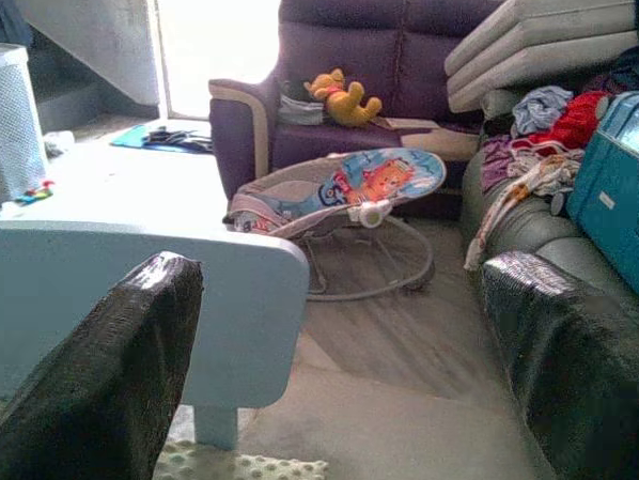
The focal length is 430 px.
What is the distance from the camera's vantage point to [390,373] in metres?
1.116

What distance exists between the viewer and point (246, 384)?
0.465m

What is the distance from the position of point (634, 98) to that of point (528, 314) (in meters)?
0.924

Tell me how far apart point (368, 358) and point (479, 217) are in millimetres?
484

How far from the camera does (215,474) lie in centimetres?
44.9

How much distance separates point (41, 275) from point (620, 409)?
0.468 m

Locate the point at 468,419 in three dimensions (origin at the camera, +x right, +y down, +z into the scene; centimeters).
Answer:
(34.5, 41.6, 101.0)

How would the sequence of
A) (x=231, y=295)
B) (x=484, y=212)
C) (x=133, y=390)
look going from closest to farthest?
1. (x=133, y=390)
2. (x=231, y=295)
3. (x=484, y=212)

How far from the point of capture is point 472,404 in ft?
3.438

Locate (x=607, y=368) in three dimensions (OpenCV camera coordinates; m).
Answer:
(0.042, 0.019, 0.064)

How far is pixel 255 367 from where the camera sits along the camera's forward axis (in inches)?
17.98

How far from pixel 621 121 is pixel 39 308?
0.959 meters

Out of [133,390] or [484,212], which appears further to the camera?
[484,212]

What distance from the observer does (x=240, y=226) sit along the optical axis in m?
1.309

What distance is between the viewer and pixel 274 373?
460 mm

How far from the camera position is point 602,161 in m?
0.834

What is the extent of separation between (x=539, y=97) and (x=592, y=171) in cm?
46.4

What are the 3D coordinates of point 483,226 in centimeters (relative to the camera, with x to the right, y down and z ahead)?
(42.0, -3.5, 112.2)

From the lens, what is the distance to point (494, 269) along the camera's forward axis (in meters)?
0.097

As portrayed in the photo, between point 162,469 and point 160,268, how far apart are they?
0.448 meters

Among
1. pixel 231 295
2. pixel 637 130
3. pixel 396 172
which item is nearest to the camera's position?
pixel 231 295

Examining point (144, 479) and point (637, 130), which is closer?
point (144, 479)

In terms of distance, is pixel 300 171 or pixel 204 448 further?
pixel 300 171
